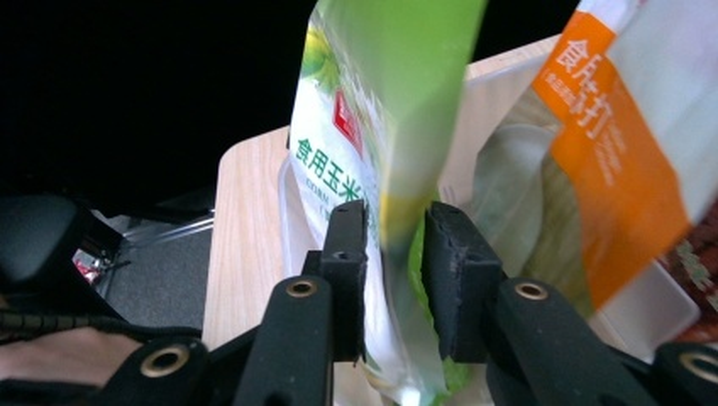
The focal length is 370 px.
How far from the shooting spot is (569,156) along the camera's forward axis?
0.136m

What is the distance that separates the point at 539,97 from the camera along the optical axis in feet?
0.580

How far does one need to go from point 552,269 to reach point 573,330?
0.078 metres

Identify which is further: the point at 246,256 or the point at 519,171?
the point at 246,256

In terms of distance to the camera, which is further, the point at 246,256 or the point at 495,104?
the point at 246,256

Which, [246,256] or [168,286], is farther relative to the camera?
[168,286]

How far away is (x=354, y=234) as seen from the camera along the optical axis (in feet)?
0.282

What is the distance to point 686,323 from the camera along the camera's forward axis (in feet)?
0.455

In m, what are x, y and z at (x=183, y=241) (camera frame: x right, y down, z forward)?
(-0.584, 0.128, 1.225)

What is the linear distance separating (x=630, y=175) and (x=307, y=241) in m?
0.134

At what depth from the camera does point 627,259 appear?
99 millimetres

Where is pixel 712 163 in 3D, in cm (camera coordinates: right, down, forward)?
(7.5, -0.8, 7.8)

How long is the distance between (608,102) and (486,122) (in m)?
0.098

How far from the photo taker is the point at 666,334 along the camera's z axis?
0.144m

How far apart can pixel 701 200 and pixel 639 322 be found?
10.1 cm

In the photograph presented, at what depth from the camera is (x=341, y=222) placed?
0.092 meters

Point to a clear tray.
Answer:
[652, 308]

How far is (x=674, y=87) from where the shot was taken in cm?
9.0
